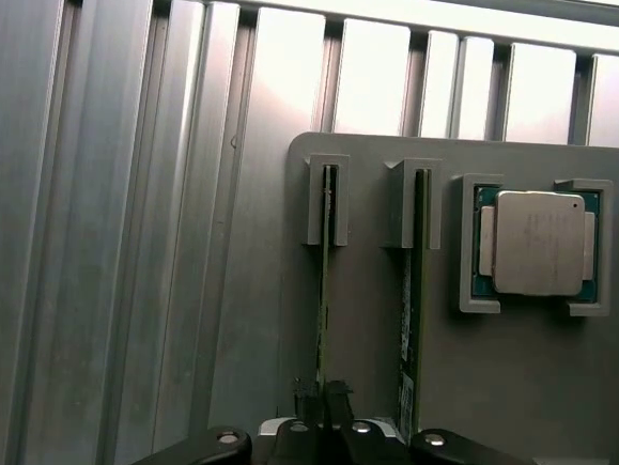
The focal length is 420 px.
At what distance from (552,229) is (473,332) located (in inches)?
2.15

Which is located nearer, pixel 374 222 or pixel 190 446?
pixel 190 446

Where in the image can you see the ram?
(325, 274)

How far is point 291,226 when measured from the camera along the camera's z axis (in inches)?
7.35

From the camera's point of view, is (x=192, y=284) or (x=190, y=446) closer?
(x=190, y=446)

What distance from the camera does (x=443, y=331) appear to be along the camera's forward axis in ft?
0.605

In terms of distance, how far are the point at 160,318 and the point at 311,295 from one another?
0.223ft

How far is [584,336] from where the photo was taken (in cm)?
18.9

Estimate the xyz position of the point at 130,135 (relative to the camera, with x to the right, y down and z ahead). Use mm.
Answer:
(-80, -44, 188)

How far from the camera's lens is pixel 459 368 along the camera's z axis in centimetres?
18.5

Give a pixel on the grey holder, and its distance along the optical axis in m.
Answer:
[366, 327], 0.183 m

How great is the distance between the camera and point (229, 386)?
0.185m

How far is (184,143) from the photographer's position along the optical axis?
18.9cm

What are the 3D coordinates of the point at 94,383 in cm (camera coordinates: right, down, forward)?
(-9.6, 6.7, 18.4)

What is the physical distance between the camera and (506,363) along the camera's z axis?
0.186 meters

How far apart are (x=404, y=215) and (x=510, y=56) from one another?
0.103m

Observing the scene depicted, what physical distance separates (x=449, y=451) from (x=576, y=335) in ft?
0.414

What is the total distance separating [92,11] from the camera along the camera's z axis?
0.188 metres
